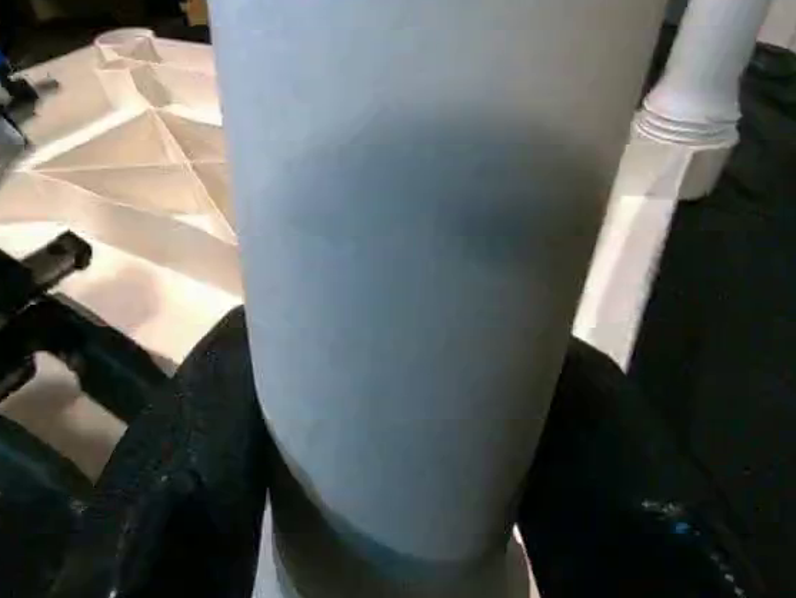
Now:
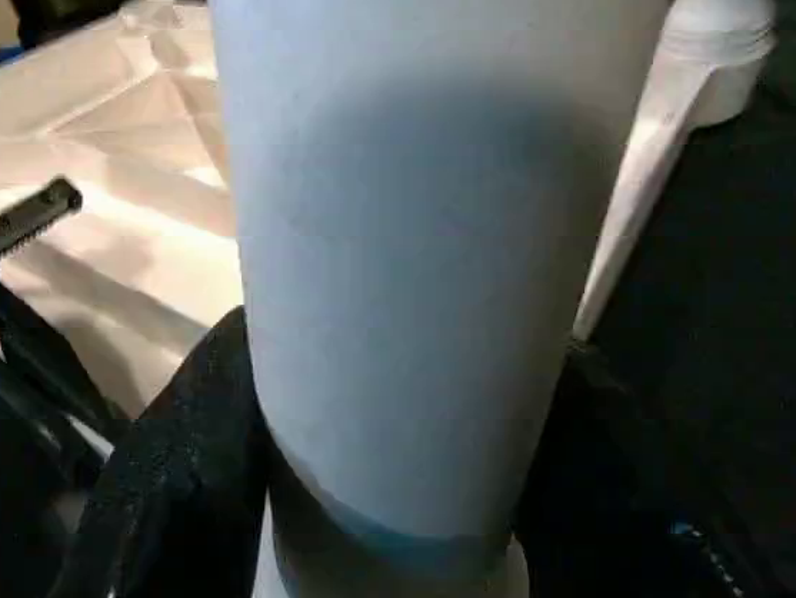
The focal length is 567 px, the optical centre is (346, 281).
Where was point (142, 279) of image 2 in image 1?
[134, 331]
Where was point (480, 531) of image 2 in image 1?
on the gripper
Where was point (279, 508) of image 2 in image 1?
on the gripper
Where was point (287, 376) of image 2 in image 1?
on the gripper
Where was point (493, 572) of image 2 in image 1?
on the gripper
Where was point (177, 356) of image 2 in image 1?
hidden
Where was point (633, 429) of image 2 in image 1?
on the gripper
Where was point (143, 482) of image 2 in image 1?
on the gripper
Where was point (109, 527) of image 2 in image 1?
on the gripper
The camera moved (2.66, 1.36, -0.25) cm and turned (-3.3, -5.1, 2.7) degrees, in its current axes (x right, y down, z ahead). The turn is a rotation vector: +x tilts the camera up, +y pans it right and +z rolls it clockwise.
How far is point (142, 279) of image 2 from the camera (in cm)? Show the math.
Same point in image 1: (134, 331)
Lens distortion: small
Corrected for the turn = (134, 331) rotated by (3.3, 5.1, -2.7) degrees = (192, 306)
Parallax in x = 192 - 142 = 50 px
Pixels from centre = 192 - 346 = -154 px
Depth = (focal length * move right - pixels from centre * move ahead) / parallax = (567 * 2.66 - (-154) * (-0.25)) / 50 = (1508.22 - 38.5) / 50 = 1469.72 / 50 = 29.4 cm
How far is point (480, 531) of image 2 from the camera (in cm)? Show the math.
Same point in image 1: it moves with the camera, so can't triangulate
Depth by eye: about 7.3 cm
